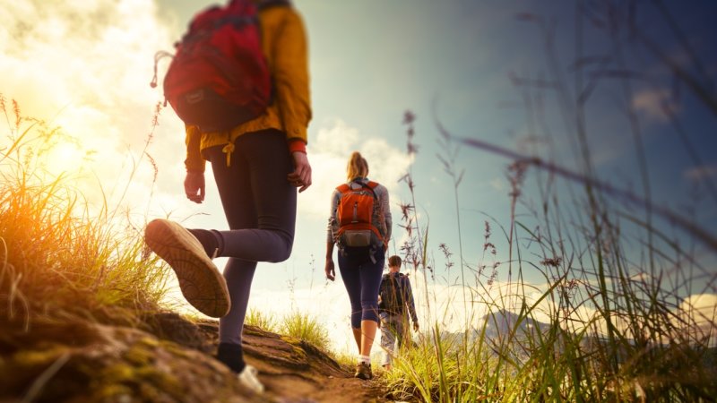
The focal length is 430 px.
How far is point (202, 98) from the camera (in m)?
1.336
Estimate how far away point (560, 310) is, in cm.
149.6
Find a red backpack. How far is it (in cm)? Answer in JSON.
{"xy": [359, 216], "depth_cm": 275.3}
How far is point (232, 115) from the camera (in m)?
1.377
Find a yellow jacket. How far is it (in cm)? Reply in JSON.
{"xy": [283, 89], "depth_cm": 140.2}
